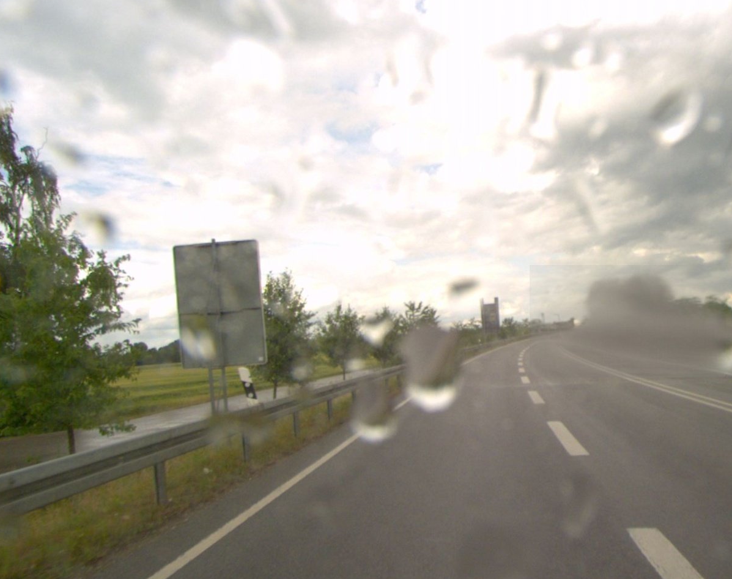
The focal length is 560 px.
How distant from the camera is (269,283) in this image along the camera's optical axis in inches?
905

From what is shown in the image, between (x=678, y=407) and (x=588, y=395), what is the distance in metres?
3.26

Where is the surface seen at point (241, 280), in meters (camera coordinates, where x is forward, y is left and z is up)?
(11.05, 2.14, 0.12)

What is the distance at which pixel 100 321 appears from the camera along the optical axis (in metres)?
13.0

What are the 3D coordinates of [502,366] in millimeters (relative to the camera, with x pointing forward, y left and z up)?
(29042, -7483, -4142)

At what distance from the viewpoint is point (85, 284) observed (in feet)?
44.3

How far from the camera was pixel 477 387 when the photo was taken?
59.5ft

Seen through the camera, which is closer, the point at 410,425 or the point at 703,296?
the point at 410,425

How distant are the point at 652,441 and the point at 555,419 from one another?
9.53 feet

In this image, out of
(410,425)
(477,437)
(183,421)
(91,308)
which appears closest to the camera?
(477,437)

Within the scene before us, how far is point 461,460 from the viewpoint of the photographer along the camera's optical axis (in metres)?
7.43

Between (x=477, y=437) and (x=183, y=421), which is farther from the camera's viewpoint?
(x=183, y=421)

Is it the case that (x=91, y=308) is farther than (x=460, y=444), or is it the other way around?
(x=91, y=308)

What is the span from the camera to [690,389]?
1465 cm

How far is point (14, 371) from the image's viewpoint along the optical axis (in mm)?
12310

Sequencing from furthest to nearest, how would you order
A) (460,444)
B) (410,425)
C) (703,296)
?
(703,296), (410,425), (460,444)

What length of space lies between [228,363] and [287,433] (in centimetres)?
188

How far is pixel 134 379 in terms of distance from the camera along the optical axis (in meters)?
13.8

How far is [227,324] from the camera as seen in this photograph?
11070 millimetres

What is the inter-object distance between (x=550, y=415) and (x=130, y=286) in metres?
9.63

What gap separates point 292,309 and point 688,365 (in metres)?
18.5

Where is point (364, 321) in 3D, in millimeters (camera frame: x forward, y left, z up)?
(32950, -227, -1853)

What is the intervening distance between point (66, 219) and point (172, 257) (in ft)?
10.5
